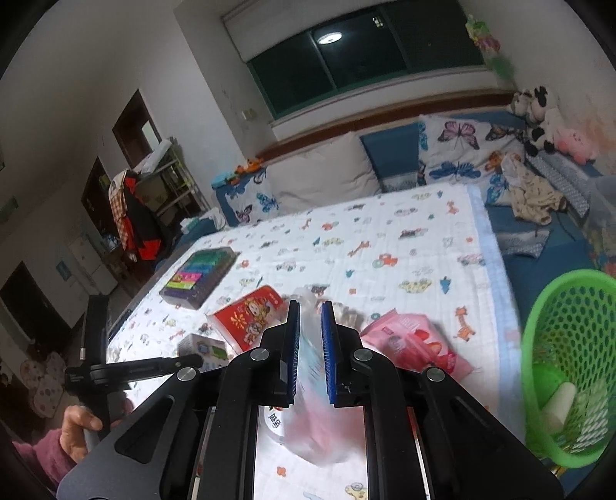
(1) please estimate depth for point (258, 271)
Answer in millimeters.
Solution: Estimated at 549 millimeters.
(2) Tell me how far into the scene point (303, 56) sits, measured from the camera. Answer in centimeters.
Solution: 161.2 centimeters, roughly.
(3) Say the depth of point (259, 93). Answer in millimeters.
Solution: 1923 millimeters.
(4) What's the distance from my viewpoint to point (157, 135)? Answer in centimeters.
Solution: About 174.0 centimeters from the camera.
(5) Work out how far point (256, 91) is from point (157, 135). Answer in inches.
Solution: Close to 40.9 inches.
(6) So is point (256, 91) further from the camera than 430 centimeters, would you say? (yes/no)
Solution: No
